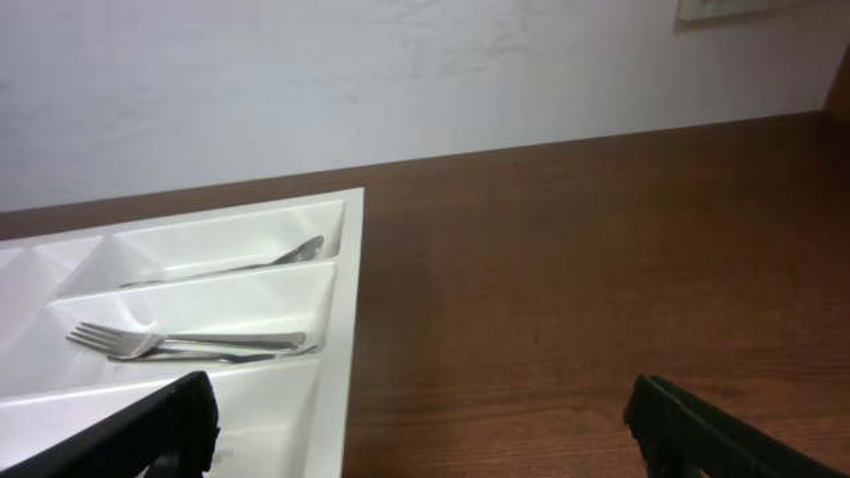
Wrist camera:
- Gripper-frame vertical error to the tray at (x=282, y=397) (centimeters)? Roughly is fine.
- 14 centimetres down.
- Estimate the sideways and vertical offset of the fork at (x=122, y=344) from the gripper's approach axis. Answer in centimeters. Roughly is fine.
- 25 centimetres left; 16 centimetres down.
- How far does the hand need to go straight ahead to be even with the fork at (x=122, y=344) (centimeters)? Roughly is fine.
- 22 centimetres.
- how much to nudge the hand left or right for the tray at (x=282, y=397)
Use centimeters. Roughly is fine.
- 9 centimetres left.
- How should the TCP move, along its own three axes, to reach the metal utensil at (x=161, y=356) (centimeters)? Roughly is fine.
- 21 centimetres left; 16 centimetres down; 20 centimetres forward.
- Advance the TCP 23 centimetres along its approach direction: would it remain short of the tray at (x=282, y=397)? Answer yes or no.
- No.
